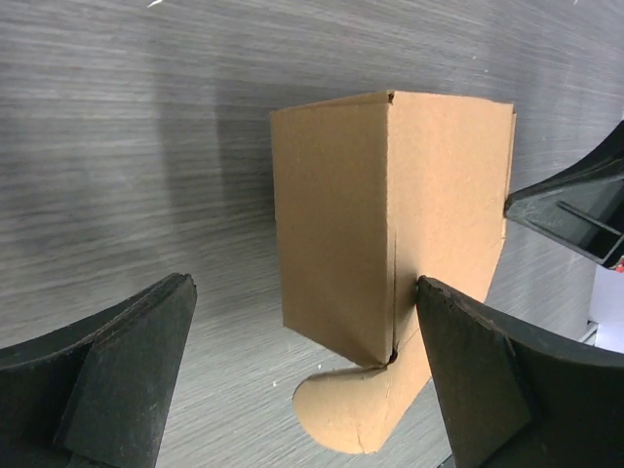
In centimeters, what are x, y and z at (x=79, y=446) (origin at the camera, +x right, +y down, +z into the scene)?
(-4.7, 4.2, 7.5)

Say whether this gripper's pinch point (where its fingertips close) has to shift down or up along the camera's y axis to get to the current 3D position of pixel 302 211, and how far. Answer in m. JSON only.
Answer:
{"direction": "up", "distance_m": 0.027}

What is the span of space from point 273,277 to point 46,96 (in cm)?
12.8

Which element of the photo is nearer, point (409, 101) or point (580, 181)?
point (409, 101)

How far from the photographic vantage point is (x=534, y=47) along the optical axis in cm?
35.6

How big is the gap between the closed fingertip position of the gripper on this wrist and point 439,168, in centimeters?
7.1

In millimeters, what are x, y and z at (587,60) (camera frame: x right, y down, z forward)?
(320, -204, 442)

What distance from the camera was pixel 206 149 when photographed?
6.84 inches

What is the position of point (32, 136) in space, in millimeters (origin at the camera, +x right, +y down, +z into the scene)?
(-98, -35, 133)

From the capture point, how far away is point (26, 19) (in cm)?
12.7

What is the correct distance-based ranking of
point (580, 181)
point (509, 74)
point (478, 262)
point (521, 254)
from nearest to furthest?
point (478, 262) → point (580, 181) → point (509, 74) → point (521, 254)

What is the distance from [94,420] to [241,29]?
16.4cm

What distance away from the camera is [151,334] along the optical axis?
10.9 cm

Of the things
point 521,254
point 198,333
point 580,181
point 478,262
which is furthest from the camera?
point 521,254

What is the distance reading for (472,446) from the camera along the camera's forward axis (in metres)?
0.10

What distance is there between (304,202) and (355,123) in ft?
0.11

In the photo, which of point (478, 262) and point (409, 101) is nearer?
point (409, 101)

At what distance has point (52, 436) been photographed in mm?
68

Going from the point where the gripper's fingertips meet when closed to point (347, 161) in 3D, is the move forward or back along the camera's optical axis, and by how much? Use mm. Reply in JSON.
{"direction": "back", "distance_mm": 24}

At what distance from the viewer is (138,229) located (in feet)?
0.53

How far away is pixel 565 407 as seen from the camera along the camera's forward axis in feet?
0.21

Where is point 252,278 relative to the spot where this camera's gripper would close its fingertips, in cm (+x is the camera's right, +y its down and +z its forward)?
(-2.9, 0.4, 5.2)

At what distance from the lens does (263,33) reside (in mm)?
182

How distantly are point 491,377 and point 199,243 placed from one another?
0.443 ft

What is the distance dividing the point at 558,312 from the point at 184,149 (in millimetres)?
563

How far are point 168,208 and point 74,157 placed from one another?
0.132ft
